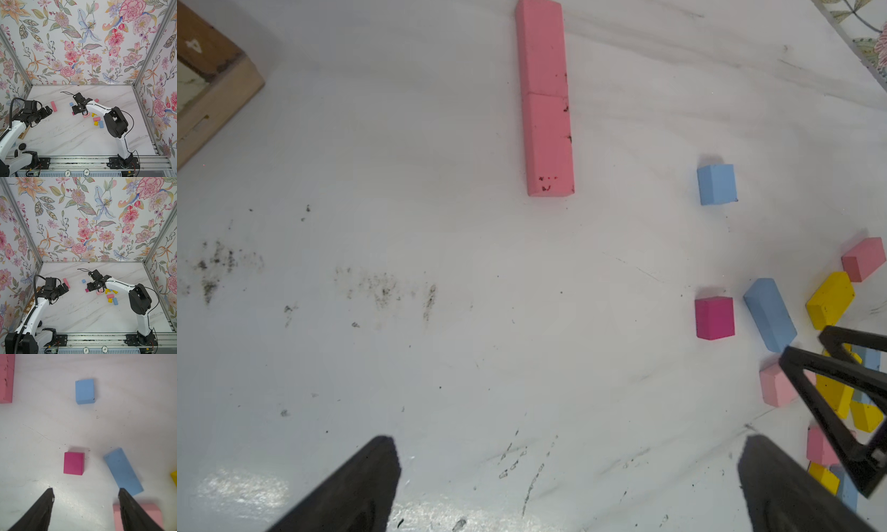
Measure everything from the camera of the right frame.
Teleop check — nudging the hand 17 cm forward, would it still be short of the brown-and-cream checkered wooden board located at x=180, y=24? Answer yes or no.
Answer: No
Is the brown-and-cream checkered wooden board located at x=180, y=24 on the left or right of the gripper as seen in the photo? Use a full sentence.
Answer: The side of the gripper that the brown-and-cream checkered wooden board located at x=180, y=24 is on is the left.
